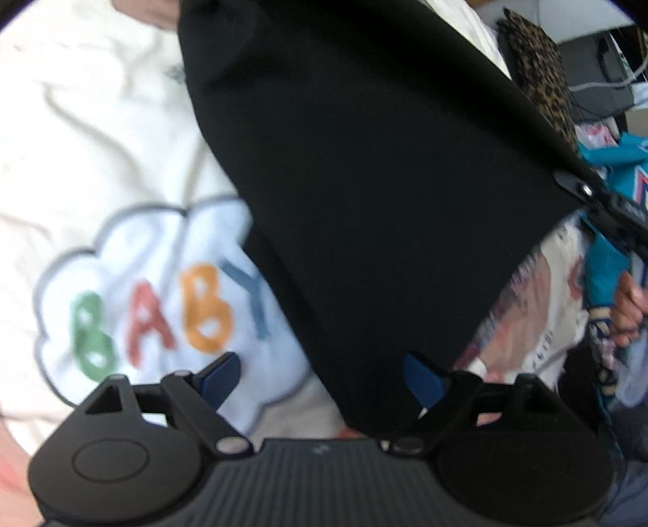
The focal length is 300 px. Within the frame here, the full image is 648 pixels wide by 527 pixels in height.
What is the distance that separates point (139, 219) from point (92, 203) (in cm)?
3.2

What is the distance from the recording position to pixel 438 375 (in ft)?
0.347

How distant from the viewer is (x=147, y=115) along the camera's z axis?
0.141 m

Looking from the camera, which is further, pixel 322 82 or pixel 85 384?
pixel 322 82

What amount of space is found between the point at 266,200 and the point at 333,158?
5.0cm

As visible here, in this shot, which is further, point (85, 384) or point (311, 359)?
point (311, 359)

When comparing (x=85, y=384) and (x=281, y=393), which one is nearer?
(x=85, y=384)

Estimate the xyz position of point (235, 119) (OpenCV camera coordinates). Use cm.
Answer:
(-5.3, -10.1, 15.8)

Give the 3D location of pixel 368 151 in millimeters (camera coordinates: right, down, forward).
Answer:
(30, -87, 181)

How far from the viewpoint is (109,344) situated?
0.436 ft

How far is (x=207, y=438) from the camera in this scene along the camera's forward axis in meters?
0.061

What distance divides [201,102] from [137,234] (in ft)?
0.300

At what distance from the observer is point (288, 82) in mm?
162

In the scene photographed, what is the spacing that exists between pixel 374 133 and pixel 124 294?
0.183 metres

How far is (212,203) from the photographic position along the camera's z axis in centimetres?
16.0

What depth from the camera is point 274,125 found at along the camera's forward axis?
165 millimetres

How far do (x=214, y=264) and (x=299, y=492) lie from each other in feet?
0.451

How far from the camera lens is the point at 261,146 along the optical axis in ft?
0.541

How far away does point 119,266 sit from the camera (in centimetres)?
13.6

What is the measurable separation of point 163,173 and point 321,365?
6.08 inches

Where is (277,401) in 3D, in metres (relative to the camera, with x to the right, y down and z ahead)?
(-0.029, 0.076, 0.183)
